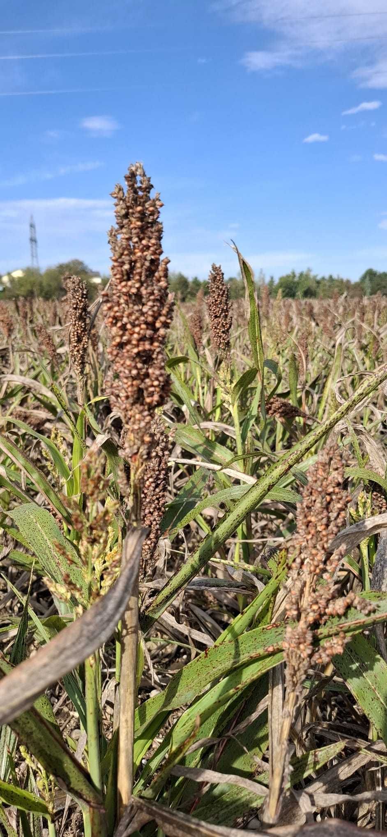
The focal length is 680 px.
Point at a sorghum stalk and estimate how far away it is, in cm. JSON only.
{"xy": [135, 389], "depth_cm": 50.2}
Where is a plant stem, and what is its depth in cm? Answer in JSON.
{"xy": [127, 699], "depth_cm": 54.4}
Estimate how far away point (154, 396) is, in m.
0.500
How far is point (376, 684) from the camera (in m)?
0.645
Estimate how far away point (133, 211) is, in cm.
49.7
